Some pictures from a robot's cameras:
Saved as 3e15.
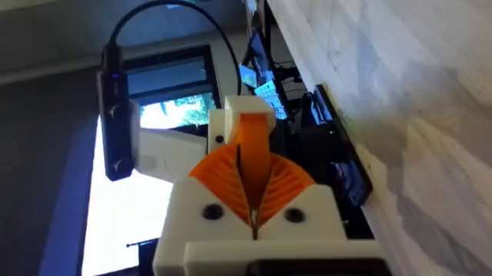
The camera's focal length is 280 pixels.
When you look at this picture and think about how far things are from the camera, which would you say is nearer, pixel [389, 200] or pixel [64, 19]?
pixel [389, 200]

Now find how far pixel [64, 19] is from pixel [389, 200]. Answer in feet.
about 12.3 ft

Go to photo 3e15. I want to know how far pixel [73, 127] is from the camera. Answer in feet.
about 9.8 ft

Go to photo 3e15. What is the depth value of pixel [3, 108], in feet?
about 10.2 ft

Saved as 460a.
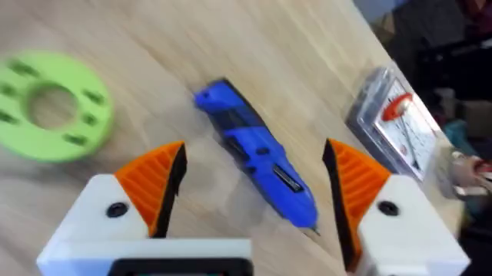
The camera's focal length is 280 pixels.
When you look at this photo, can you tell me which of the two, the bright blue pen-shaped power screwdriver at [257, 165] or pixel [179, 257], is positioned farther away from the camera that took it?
the bright blue pen-shaped power screwdriver at [257, 165]

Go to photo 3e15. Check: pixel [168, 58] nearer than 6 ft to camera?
nope

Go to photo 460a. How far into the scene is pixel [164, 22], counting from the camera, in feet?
about 1.0 ft

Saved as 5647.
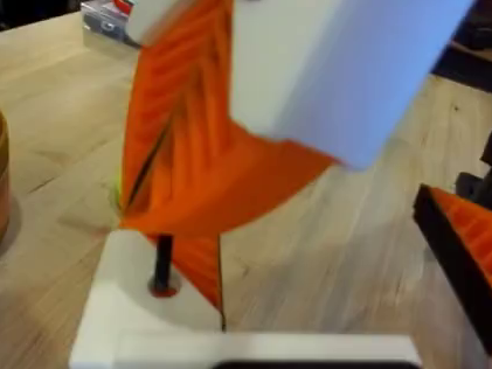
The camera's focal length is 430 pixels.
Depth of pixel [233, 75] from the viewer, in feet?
about 0.3 ft

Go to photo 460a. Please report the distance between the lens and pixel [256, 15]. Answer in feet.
about 1.2 ft

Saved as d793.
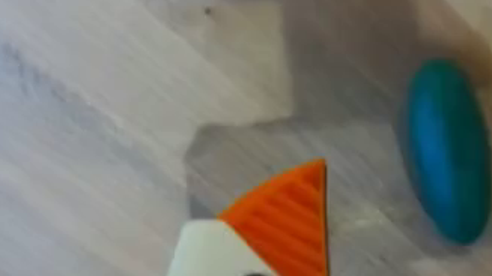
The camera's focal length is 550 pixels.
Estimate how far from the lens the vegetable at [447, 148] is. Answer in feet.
about 0.7 ft

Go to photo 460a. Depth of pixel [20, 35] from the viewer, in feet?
about 0.8 ft

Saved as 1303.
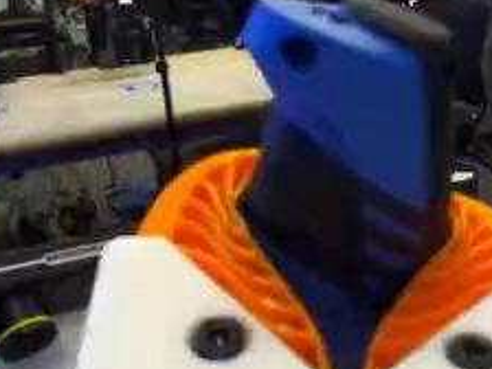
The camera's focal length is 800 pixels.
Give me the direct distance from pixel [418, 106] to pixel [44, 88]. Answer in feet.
about 7.1 ft

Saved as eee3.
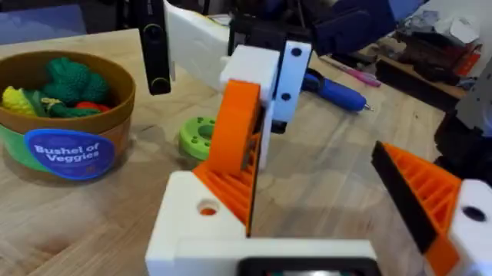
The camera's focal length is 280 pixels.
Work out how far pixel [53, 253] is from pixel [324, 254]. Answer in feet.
about 0.9 ft

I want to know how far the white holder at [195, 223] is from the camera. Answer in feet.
about 0.3 ft

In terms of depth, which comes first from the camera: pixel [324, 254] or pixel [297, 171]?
pixel [324, 254]

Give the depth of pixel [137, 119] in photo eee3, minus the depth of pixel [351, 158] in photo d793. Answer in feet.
0.6 ft

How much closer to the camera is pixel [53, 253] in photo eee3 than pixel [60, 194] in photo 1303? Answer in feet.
8.9 ft

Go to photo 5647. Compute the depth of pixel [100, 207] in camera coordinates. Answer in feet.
about 1.3 ft

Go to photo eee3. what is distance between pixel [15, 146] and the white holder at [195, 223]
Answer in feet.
about 0.8 ft

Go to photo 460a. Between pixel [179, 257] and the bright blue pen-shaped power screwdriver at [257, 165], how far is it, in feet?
about 0.7 ft

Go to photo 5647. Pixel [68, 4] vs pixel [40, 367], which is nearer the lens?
pixel [40, 367]

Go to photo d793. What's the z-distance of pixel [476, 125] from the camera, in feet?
about 0.7 ft

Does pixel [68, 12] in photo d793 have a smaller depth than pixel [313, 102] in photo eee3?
yep

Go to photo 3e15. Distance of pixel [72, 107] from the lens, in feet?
about 10.2 ft

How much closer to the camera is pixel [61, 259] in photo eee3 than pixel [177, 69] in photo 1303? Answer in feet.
6.9 ft

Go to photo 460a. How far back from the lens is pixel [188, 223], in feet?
about 1.0 ft

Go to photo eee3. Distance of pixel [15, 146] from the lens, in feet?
about 0.9 ft

